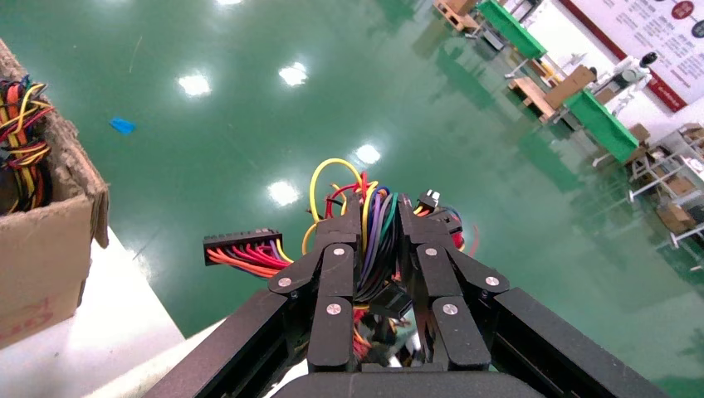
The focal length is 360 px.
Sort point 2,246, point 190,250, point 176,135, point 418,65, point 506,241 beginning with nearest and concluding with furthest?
point 2,246 < point 190,250 < point 176,135 < point 506,241 < point 418,65

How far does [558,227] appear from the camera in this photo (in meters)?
3.407

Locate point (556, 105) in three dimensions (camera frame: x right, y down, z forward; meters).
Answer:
(2.800, -1.348, 4.981)

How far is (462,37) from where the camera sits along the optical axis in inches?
222.09

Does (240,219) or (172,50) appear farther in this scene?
(172,50)

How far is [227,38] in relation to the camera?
2.199 meters

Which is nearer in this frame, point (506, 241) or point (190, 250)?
point (190, 250)

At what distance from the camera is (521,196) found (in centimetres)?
340.1

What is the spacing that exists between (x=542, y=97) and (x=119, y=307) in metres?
5.734

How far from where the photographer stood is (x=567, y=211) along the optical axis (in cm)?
376.0

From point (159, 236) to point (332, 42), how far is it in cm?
226.2

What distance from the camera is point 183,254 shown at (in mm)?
1352

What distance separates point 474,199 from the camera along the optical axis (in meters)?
2.894

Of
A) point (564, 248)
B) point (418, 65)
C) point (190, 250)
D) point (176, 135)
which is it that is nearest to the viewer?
point (190, 250)

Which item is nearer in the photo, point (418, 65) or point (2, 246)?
point (2, 246)

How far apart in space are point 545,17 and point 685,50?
6.469ft

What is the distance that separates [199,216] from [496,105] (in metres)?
4.232

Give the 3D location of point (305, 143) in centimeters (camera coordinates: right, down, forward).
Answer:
(-28.2, -34.8, 210.9)

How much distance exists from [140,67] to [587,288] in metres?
3.517

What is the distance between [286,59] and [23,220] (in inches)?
94.93

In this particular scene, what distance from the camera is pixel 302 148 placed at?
2072mm

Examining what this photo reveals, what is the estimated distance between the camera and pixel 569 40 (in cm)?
583.7

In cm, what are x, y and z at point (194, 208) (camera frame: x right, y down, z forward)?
(-65.5, 2.3, 148.0)
